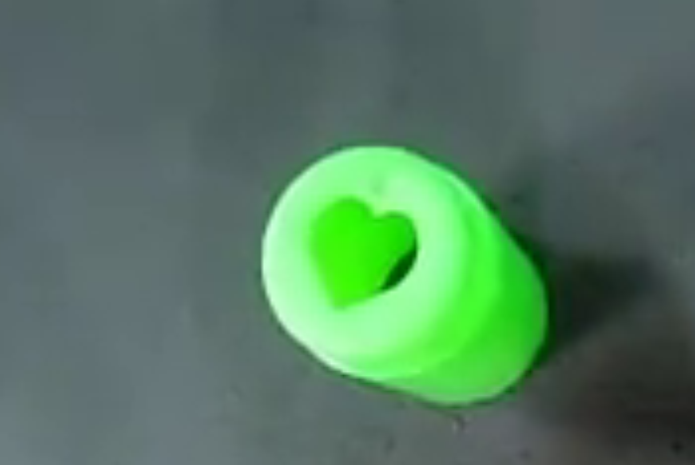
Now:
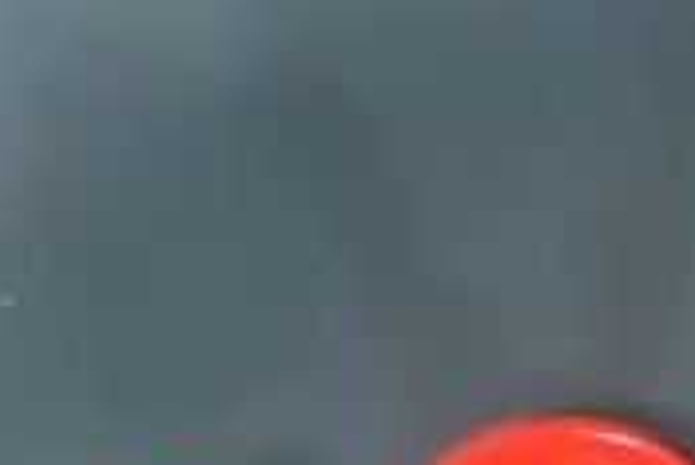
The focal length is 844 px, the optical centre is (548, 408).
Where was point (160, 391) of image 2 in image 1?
out of view
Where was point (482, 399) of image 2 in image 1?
out of view
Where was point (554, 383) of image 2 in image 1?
out of view
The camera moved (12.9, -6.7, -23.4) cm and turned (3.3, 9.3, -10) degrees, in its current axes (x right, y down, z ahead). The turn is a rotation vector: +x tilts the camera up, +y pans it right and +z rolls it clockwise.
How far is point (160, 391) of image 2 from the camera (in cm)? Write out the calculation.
In image 1: out of view, so can't triangulate
Estimated depth ≈ 36.3 cm
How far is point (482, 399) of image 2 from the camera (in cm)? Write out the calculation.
In image 1: out of view, so can't triangulate
Estimated depth ≈ 37.3 cm
